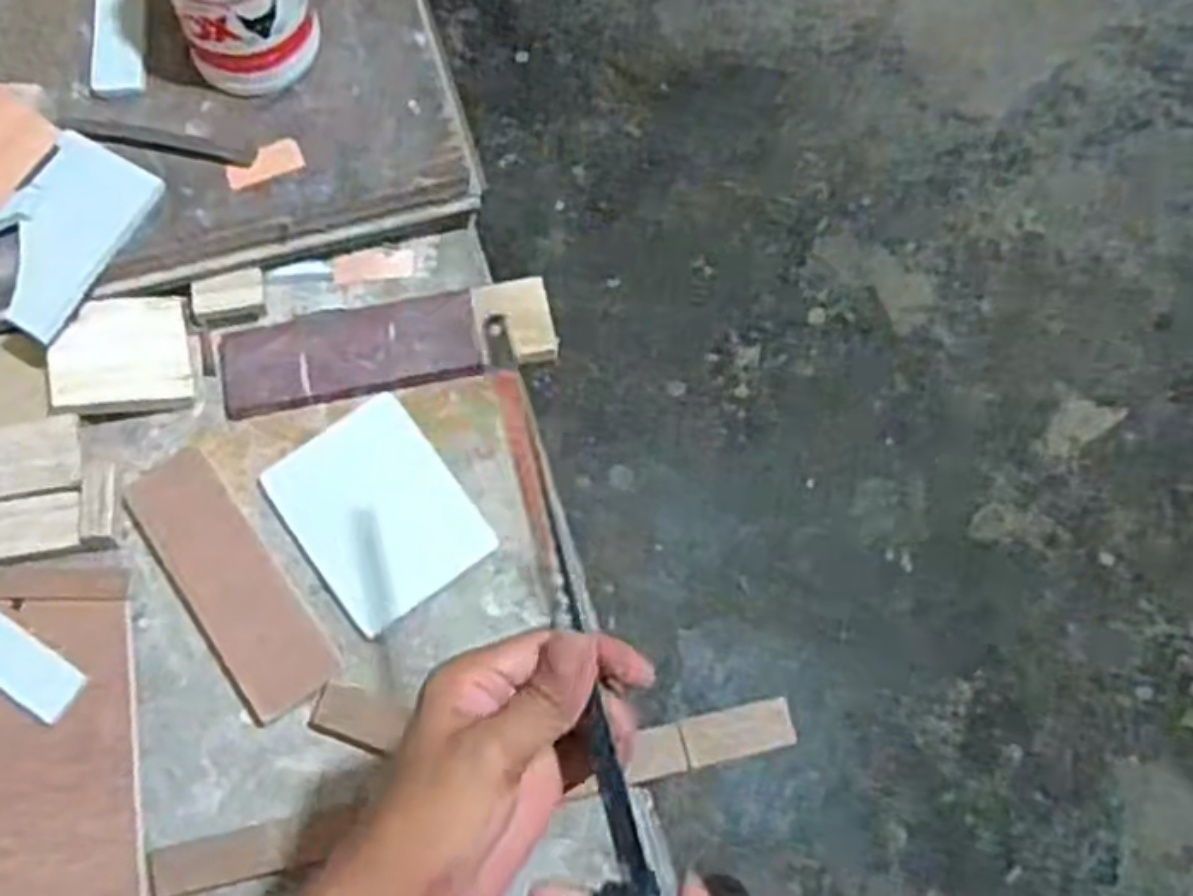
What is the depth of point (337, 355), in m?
0.644
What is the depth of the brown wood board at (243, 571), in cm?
61.2
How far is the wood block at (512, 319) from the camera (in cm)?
65.2
